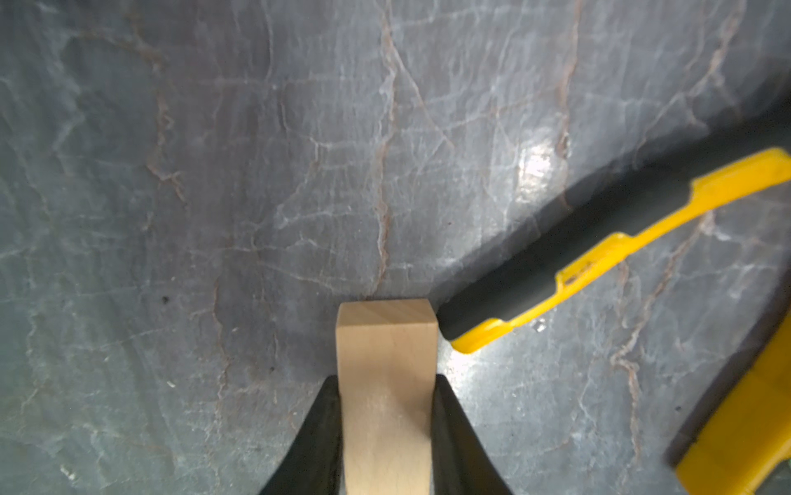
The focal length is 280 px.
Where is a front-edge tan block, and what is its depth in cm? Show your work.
Pixel: (385, 332)
Edge pixels: (340, 397), (431, 397)
Size in the image = 431 - 340 = 91 px
Physical size ~ 2.8 cm
Distance = focal length * physical size / size in the image = 280 * 2.8 / 91 = 8.6 cm
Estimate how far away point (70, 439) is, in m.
0.118
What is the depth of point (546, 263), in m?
0.075
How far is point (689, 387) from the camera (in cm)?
10.1
